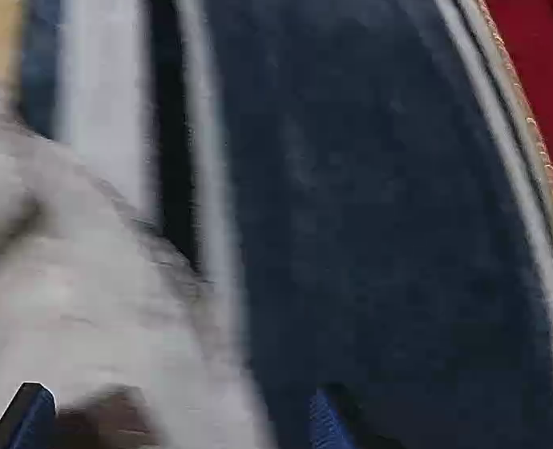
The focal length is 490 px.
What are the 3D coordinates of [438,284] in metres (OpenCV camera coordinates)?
(0.060, 0.021, 0.173)

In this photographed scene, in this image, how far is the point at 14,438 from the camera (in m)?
0.081

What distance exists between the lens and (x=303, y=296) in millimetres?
166

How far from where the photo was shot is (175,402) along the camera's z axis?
148mm

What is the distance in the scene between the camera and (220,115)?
18.5cm

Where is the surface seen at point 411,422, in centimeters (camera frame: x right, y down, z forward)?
(4.9, 6.6, 15.6)

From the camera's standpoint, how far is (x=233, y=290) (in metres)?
0.163

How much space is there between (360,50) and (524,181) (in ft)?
0.292

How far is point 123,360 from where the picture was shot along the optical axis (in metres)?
0.150

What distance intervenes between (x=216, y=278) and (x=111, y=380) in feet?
0.160

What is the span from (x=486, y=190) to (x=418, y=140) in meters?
0.034

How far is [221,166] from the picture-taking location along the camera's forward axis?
17.8 cm

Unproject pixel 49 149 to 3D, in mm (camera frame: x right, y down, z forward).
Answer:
(-84, -30, 170)

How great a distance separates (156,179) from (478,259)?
0.407 ft

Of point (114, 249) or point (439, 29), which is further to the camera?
point (439, 29)

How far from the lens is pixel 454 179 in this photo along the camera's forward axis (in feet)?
0.619

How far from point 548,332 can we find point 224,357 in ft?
0.419

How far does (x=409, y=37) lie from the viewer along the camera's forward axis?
0.210 metres

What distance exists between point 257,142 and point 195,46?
52 mm
